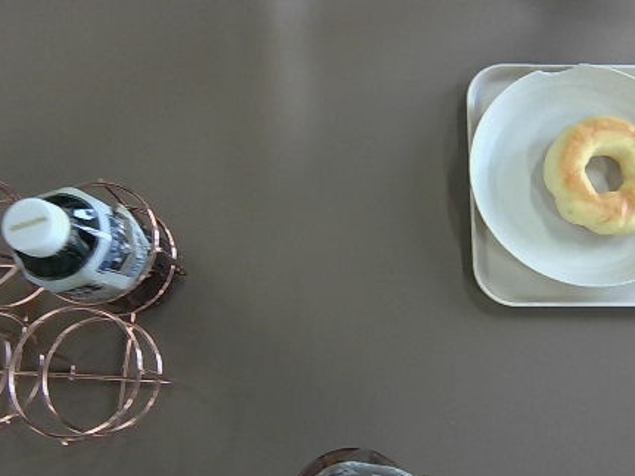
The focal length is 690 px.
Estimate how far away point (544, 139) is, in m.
0.61
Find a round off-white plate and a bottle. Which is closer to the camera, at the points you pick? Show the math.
Round off-white plate: at (525, 118), depth ~ 60.9 cm
Bottle: at (83, 249), depth ~ 39.4 cm
Comparison: 39.4 < 60.9
Answer: bottle
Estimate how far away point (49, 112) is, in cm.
61.2
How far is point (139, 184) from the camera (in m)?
0.60
